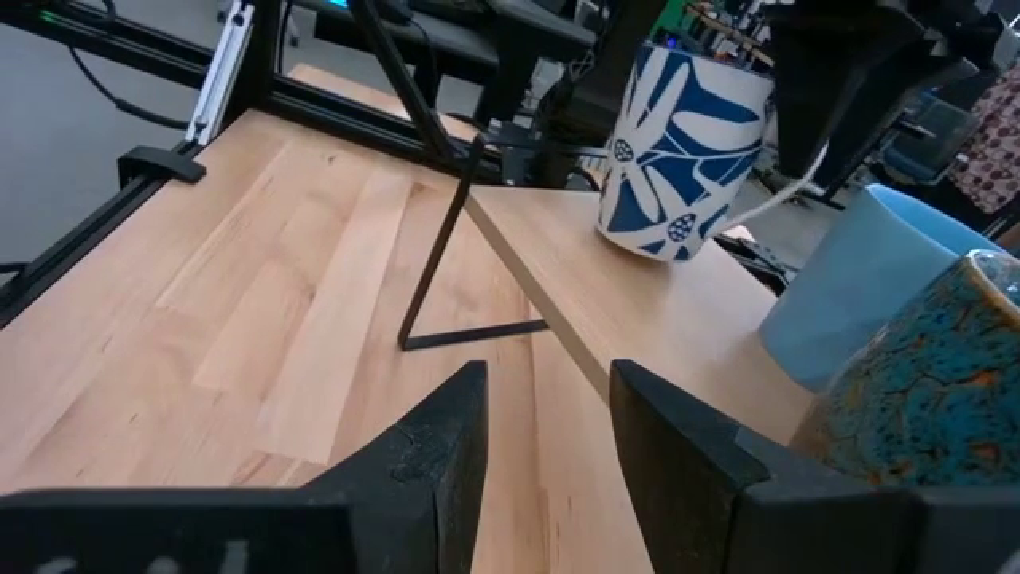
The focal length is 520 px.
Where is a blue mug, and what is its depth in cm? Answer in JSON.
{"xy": [894, 241], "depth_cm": 23.8}
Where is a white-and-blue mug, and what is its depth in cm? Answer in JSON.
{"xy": [686, 142], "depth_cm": 27.1}
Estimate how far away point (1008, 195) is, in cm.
437.1
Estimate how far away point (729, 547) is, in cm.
6.2
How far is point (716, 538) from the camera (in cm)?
6.5
